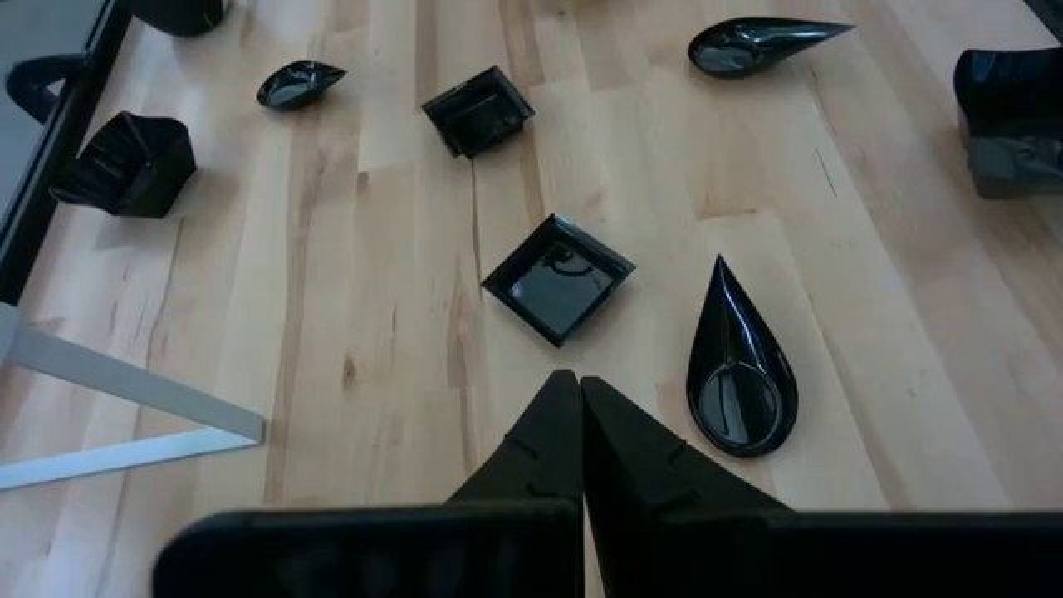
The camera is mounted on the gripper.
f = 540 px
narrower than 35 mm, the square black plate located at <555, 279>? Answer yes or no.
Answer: No
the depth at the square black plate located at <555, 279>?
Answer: Around 306 mm.
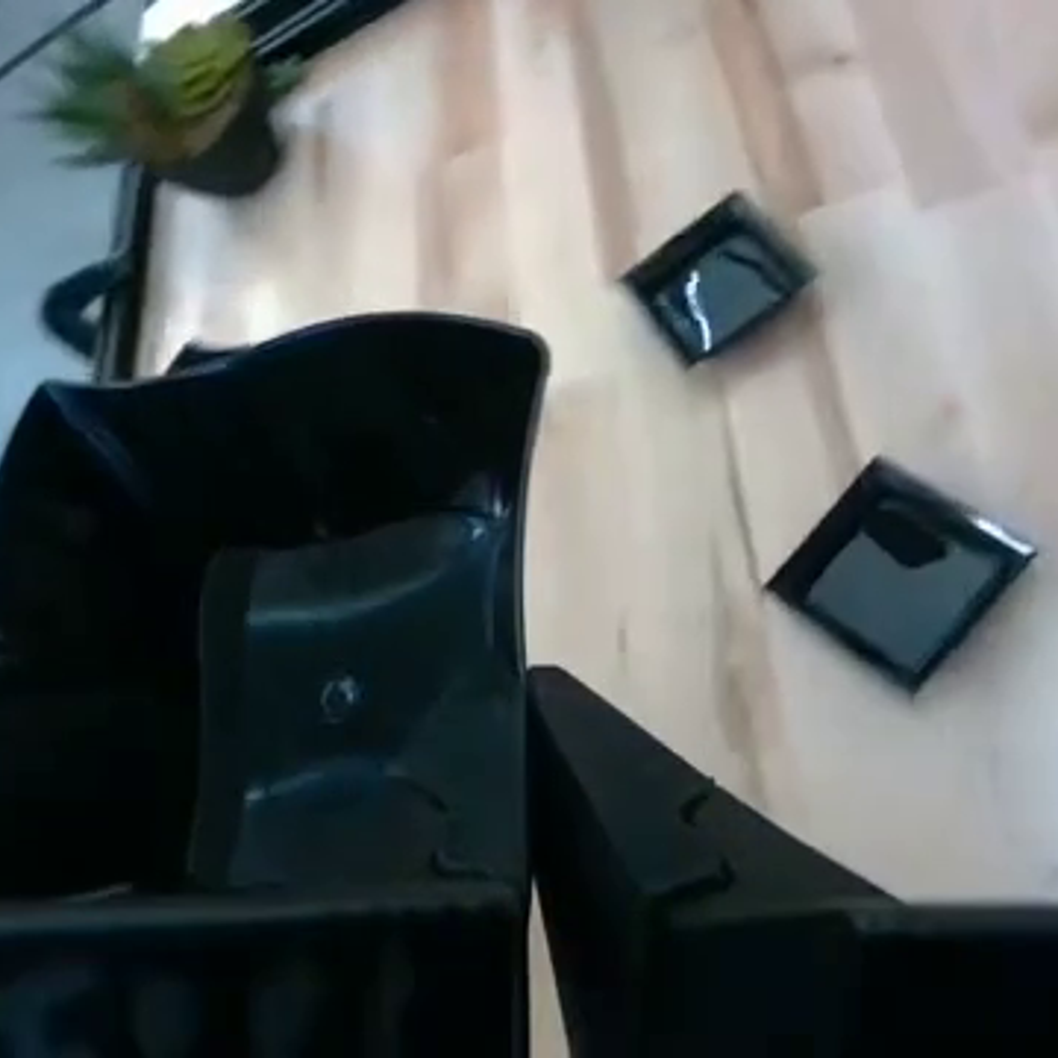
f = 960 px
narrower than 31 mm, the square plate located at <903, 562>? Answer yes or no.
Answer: No
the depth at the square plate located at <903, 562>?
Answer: Around 324 mm.
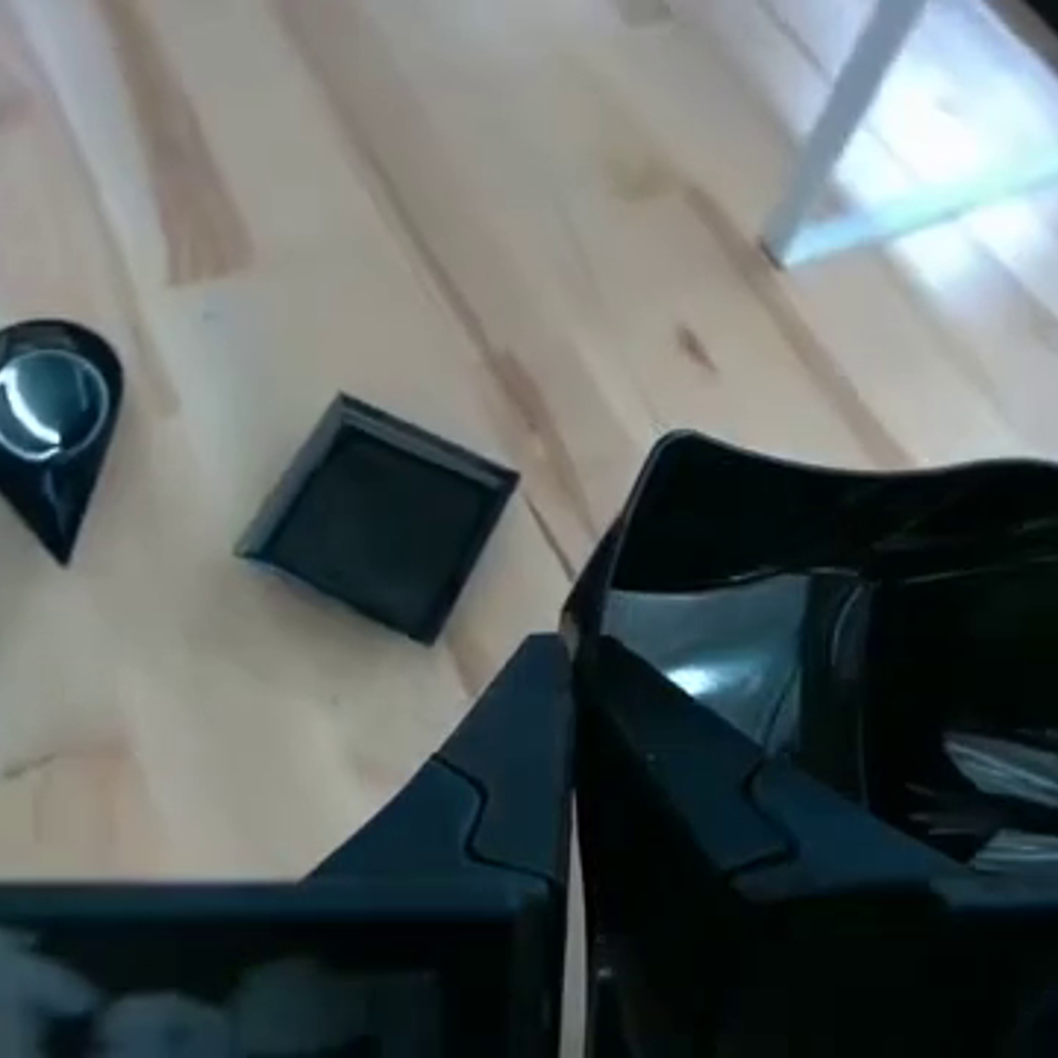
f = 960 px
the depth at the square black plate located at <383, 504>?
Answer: Around 285 mm.
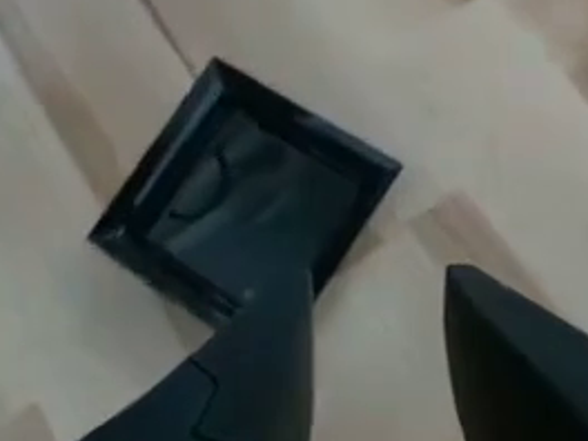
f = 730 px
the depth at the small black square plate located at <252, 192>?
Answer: Around 200 mm.
